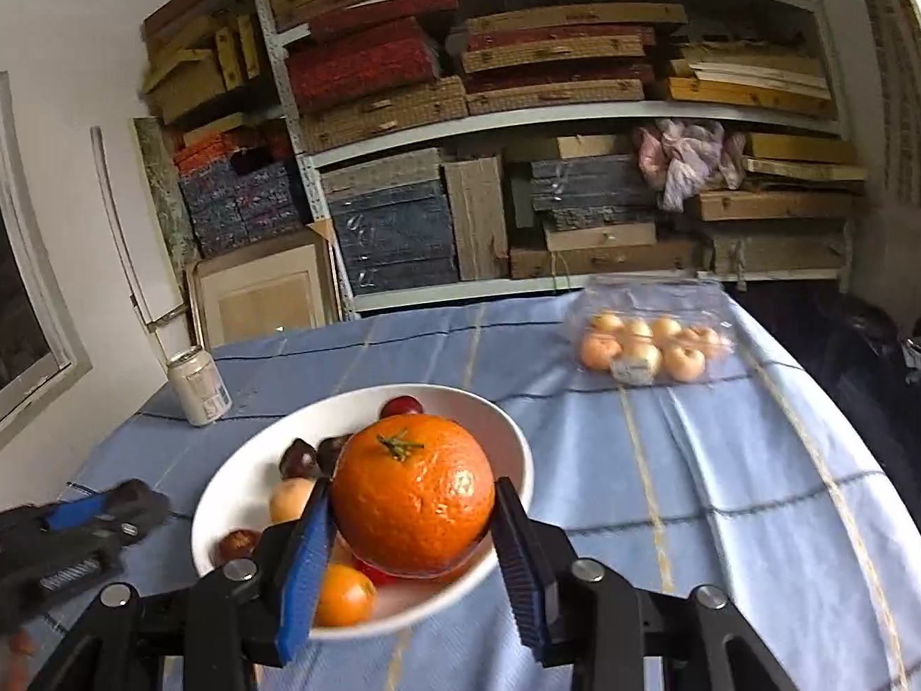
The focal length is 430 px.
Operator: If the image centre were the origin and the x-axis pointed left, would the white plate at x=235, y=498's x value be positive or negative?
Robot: positive
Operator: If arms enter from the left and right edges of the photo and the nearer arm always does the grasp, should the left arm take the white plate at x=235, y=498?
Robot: yes
